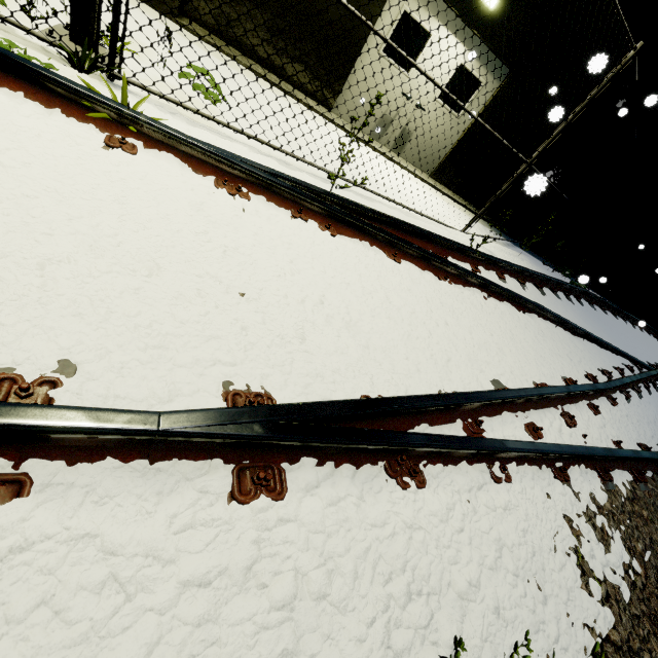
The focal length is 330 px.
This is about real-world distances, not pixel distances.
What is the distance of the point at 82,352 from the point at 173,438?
514mm

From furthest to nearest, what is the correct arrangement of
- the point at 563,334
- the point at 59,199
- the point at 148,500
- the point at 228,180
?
the point at 563,334
the point at 228,180
the point at 59,199
the point at 148,500

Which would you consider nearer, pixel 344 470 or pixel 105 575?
pixel 105 575

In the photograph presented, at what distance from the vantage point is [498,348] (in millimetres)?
3250

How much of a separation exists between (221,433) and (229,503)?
0.26 metres

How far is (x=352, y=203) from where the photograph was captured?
3115mm

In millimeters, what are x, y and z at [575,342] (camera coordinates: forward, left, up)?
(4789, -3584, -202)

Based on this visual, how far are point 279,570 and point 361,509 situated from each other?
0.41 meters

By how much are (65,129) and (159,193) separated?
606 millimetres

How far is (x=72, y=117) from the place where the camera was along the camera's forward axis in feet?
6.53

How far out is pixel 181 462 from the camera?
1109mm

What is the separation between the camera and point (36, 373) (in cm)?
107

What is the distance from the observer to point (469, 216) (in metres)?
8.23

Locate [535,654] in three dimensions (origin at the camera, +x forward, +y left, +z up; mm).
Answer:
(1489, -933, -1473)

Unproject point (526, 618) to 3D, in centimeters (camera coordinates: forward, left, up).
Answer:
(155, -93, -136)

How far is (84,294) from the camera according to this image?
1.34 metres

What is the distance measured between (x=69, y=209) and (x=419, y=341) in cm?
227

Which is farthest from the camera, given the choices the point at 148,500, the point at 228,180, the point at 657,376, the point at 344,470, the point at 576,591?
the point at 657,376

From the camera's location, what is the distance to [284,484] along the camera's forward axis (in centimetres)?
124

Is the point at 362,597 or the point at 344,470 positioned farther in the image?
the point at 344,470

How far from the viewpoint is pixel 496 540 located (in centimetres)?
167

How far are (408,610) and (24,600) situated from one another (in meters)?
1.20

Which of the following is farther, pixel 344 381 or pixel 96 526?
pixel 344 381
